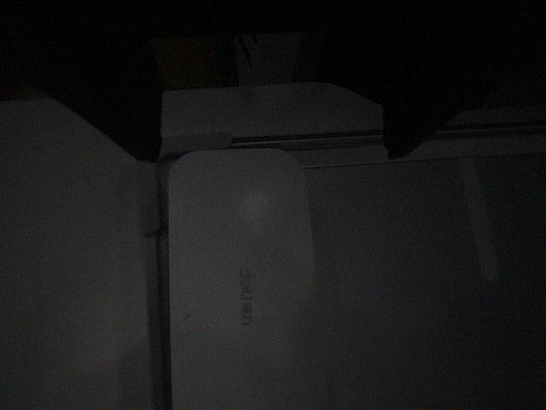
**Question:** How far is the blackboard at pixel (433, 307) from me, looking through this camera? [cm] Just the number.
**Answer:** 21.2

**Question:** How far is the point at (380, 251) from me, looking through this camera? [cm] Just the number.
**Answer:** 21.6

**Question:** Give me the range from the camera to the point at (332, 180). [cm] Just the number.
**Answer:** 22.2

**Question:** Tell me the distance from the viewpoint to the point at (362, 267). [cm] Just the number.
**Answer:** 21.3

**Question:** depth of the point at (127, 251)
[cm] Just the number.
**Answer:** 21.2

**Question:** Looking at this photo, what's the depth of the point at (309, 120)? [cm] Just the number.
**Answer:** 24.1

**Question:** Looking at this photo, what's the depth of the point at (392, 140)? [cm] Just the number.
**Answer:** 11.1

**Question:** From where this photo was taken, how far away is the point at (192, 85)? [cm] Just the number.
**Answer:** 24.2

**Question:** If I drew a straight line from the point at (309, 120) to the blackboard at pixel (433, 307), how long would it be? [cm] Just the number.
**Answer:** 12.1

